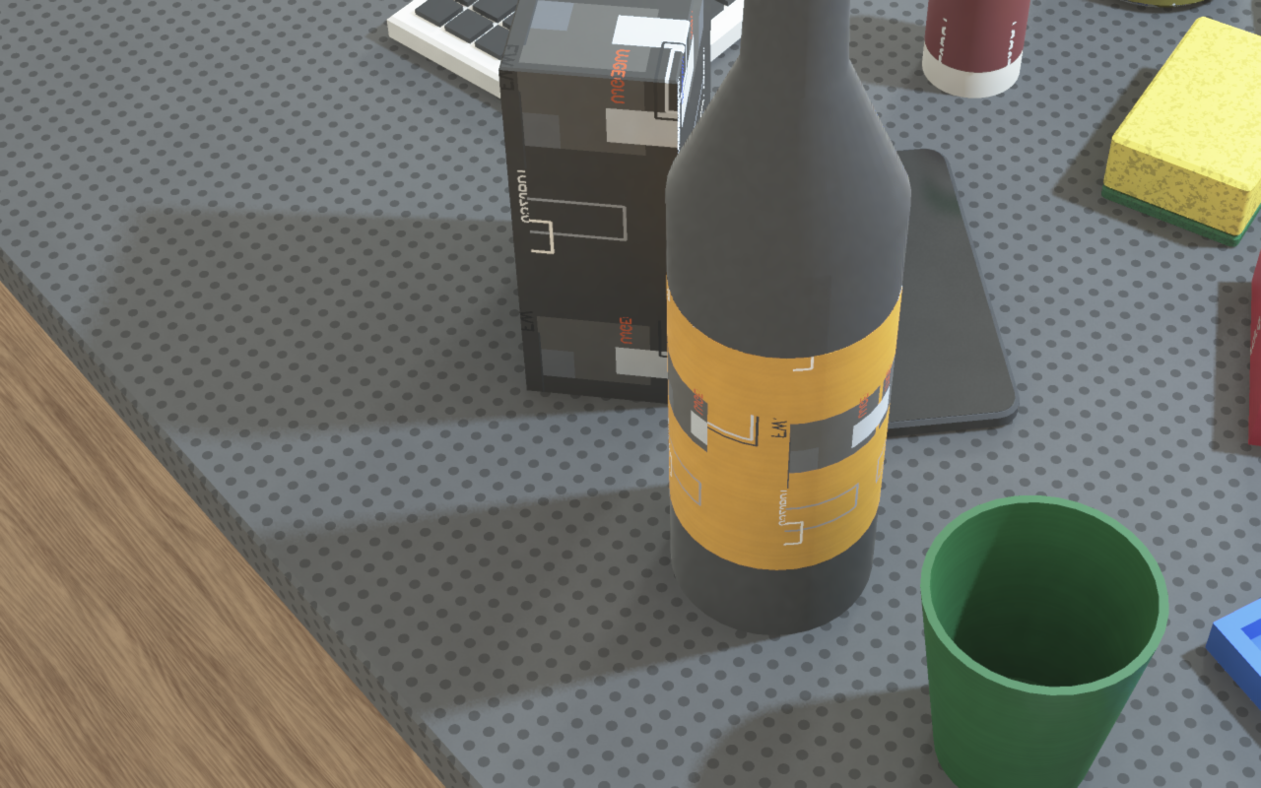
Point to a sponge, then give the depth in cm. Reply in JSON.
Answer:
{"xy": [1195, 137], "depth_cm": 89.1}

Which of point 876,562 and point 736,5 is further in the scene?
point 736,5

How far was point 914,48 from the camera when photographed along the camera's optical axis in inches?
38.88

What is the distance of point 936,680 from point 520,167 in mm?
234

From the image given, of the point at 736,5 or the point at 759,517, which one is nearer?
the point at 759,517

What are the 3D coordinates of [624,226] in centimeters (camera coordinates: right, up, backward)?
(-0.2, 6.1, -77.5)

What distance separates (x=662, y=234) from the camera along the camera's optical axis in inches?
30.51

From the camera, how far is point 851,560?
756 millimetres

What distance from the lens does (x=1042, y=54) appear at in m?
0.98

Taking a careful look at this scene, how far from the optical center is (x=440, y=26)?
98.3cm

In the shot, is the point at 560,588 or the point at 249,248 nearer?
the point at 560,588

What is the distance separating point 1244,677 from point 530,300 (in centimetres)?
29.6

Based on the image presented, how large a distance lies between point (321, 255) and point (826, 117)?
0.35 meters

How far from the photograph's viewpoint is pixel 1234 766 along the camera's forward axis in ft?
2.40

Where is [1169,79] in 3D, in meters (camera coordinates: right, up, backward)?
(0.233, 0.136, -0.916)

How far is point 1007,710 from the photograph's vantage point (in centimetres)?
66.2

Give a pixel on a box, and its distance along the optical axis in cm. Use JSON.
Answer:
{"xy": [598, 182], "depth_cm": 76.0}

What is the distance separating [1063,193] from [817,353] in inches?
11.90

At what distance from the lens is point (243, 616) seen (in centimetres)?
194.1
